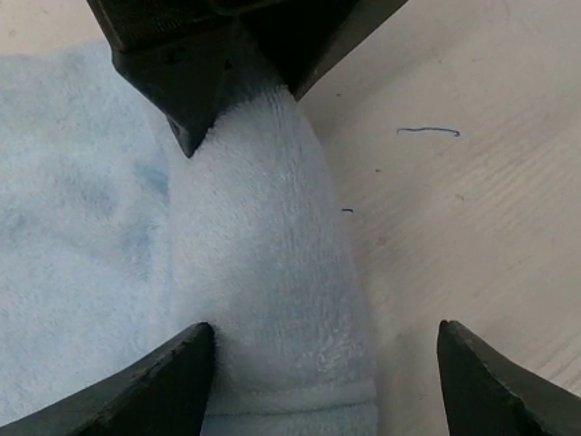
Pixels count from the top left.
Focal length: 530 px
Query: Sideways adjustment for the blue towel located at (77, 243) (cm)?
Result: left 8.3
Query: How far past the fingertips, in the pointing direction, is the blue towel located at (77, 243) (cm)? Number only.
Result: 4.4
